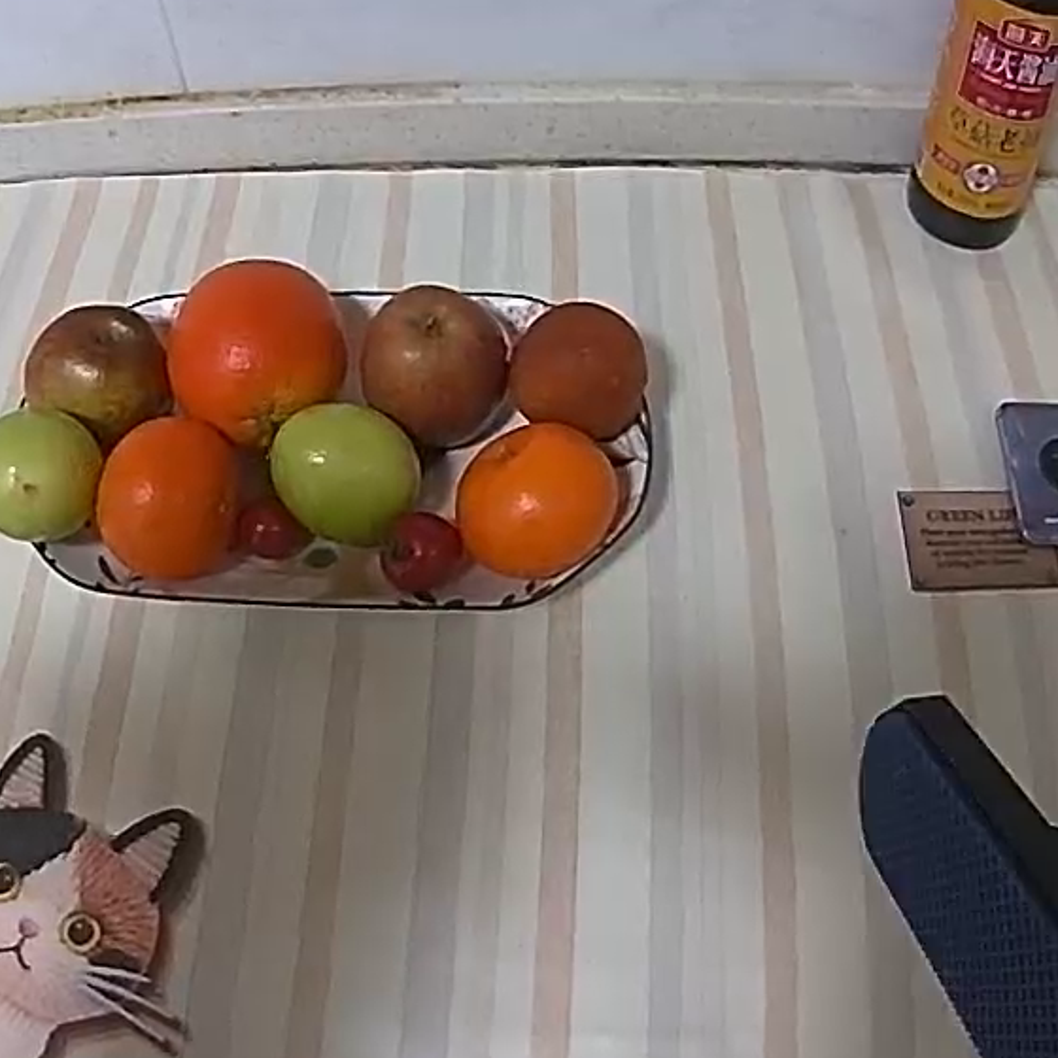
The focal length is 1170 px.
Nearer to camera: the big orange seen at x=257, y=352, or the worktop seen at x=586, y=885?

The worktop.

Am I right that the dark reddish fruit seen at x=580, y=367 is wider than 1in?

Yes.

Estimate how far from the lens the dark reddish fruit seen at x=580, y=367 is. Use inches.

17.7in from the camera.

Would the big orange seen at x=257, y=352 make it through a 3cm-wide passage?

No.

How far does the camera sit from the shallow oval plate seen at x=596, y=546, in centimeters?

43.0cm, roughly.

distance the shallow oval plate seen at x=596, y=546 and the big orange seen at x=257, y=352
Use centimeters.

Estimated: 15.1cm.

